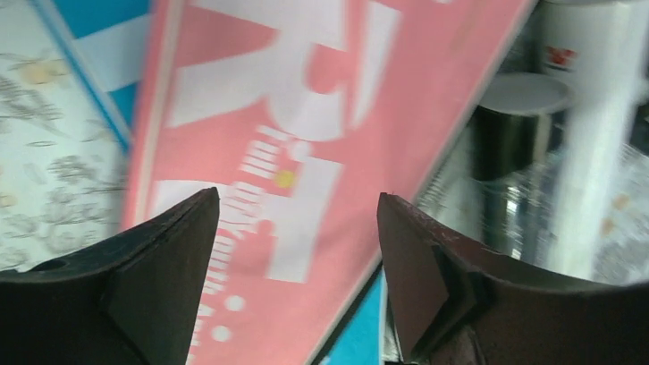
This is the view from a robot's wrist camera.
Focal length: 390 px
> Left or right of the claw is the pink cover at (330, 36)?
Pretty sure it's right.
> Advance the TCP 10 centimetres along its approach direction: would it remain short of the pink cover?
no
